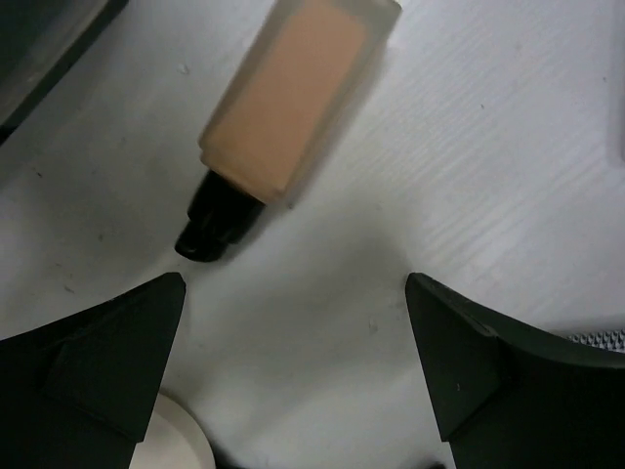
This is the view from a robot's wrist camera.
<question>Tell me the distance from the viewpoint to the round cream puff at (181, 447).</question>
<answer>0.158m</answer>
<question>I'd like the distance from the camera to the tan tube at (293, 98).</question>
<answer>0.113m</answer>
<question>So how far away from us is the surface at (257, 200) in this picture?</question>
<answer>0.128m</answer>
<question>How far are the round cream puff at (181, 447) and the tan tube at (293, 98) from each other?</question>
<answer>0.145m</answer>
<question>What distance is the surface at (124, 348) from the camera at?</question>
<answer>0.101m</answer>
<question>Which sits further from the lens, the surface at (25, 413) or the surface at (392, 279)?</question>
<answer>the surface at (392, 279)</answer>
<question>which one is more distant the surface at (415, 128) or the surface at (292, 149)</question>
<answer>the surface at (415, 128)</answer>
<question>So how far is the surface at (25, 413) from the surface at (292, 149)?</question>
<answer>0.089m</answer>
